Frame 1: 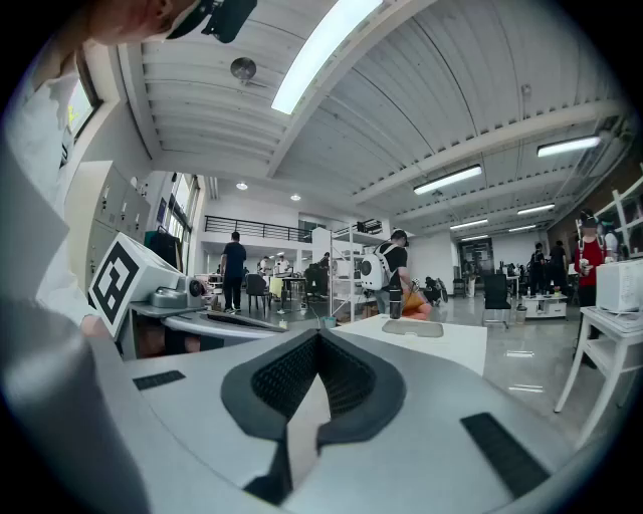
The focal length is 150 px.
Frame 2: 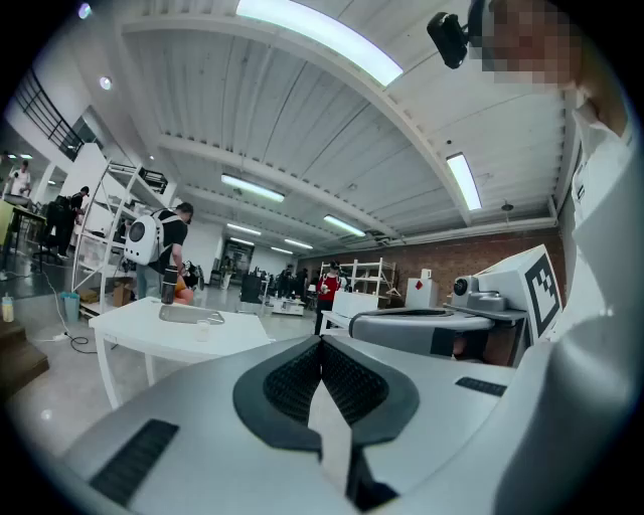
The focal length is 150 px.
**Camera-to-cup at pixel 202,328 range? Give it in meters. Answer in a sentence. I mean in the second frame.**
The cup at pixel 202,328 sits about 0.50m away.

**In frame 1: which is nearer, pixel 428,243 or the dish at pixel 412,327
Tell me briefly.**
The dish at pixel 412,327.

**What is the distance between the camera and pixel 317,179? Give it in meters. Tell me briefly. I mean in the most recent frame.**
Maybe 2.61m.

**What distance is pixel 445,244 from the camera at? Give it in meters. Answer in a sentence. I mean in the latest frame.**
Its depth is about 2.99m.

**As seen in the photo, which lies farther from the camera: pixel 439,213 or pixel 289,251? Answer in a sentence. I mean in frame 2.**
That would be pixel 289,251.

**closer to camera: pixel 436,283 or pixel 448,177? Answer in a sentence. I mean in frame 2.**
Pixel 448,177 is closer to the camera.

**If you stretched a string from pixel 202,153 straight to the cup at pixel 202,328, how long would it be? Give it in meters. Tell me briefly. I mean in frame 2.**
Close to 2.80m.

